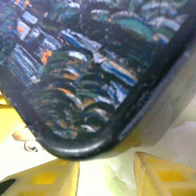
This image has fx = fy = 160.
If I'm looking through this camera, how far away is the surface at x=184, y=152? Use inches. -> 3.7 inches.
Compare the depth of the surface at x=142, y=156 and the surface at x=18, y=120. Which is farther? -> The surface at x=18, y=120.
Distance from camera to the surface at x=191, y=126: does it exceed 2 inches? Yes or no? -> Yes.
